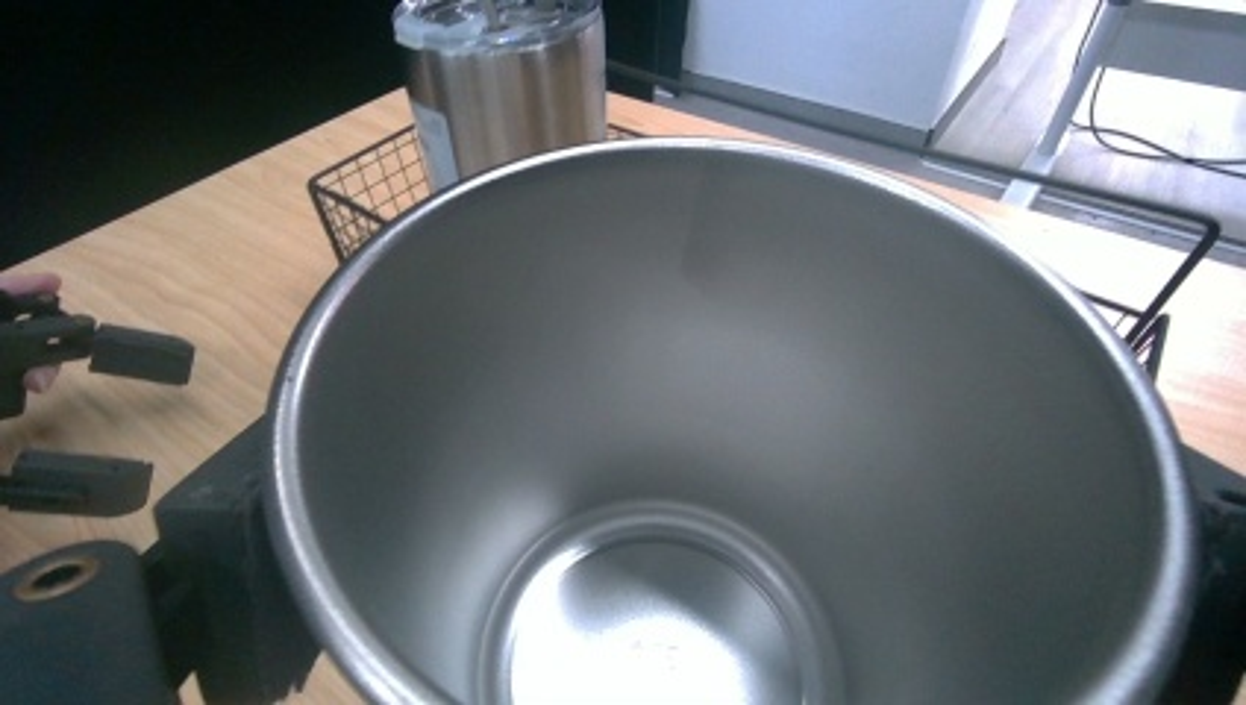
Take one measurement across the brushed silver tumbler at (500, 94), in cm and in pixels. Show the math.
Real size: about 8.0 cm
Edges: (409, 94), (603, 94)
Apparent size = 603 - 409 = 194 px
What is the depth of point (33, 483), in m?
0.230
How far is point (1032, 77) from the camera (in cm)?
210.5
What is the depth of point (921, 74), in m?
1.666
